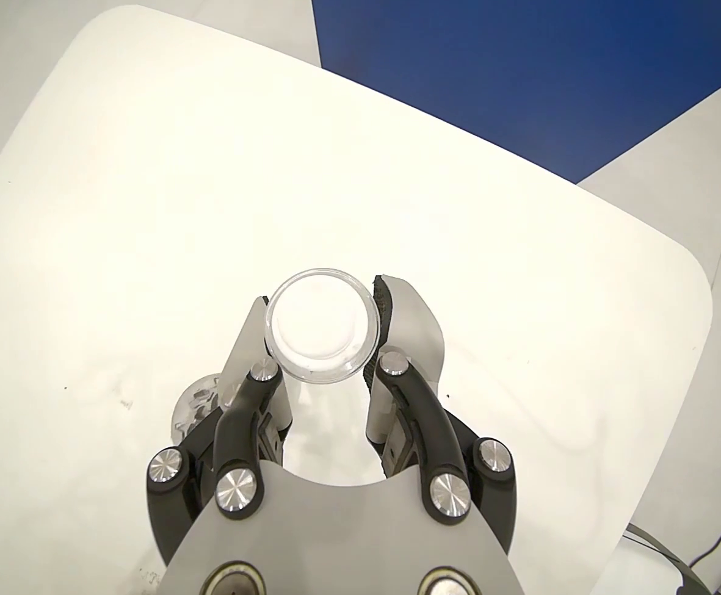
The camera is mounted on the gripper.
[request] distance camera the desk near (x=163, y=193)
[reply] 0.220 m
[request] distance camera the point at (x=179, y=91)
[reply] 0.228 m
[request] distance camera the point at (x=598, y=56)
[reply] 0.353 m
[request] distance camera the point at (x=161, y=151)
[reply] 0.223 m
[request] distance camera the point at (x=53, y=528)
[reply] 0.196 m
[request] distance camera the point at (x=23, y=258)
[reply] 0.215 m
